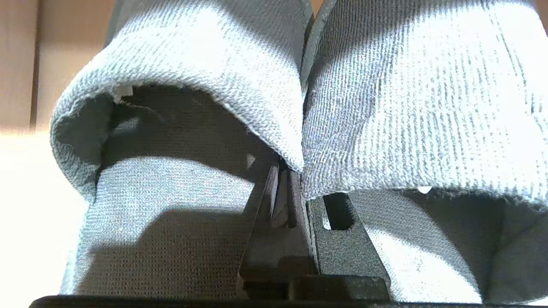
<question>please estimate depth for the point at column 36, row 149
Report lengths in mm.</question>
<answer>432</answer>
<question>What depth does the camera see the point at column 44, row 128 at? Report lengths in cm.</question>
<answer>43.2</answer>
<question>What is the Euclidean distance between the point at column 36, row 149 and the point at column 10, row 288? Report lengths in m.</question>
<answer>0.209</answer>
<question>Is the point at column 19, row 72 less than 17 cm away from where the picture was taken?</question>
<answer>Nope.</answer>
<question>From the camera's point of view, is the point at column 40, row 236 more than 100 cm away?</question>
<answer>Nope.</answer>
